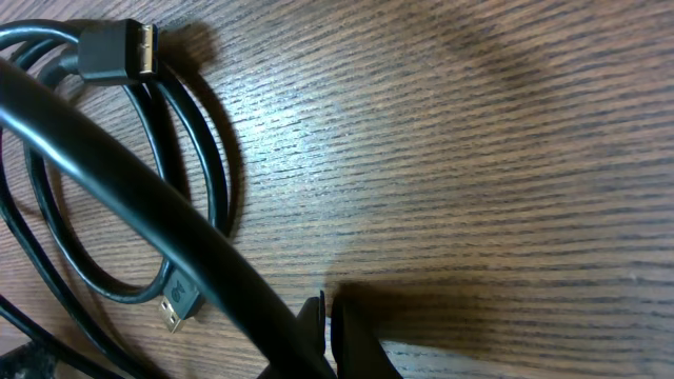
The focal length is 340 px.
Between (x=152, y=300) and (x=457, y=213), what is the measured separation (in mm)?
125

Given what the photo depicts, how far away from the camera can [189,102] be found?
0.098 meters

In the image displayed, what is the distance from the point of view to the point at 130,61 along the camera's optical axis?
0.298 ft

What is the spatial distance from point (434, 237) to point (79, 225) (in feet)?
0.493

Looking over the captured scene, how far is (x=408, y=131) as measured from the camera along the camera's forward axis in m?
0.077

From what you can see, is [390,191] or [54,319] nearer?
[390,191]

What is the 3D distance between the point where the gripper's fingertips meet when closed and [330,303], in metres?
0.005

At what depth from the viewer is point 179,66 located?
0.101m

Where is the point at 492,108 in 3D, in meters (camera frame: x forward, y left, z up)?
(0.069, -0.032, 0.016)

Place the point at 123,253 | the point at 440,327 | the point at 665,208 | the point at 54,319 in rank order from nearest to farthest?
the point at 665,208, the point at 440,327, the point at 123,253, the point at 54,319

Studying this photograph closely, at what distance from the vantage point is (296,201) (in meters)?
0.095

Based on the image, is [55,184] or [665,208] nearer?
[665,208]

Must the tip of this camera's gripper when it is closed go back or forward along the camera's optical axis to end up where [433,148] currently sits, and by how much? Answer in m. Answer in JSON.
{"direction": "back", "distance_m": 0.019}

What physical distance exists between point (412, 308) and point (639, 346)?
0.046m

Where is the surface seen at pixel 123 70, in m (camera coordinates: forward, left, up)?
(0.090, 0.056, 0.032)

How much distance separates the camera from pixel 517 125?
0.068m

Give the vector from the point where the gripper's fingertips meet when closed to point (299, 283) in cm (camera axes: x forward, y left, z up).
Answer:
(0.7, 1.0, 0.6)

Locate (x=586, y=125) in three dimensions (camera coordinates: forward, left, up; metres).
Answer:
(0.063, -0.047, 0.012)

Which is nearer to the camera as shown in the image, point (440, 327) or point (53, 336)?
point (440, 327)

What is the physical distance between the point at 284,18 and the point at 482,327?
89 mm

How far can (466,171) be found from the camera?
0.074 metres

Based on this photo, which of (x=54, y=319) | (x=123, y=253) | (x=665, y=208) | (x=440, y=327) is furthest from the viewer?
(x=54, y=319)

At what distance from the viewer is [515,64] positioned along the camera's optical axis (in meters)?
0.065

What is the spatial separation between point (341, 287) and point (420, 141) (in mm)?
46

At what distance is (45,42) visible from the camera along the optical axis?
11.6 cm

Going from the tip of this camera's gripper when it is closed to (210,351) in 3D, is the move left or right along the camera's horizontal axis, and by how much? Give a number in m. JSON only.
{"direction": "left", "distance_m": 0.047}

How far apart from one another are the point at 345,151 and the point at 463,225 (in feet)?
0.108
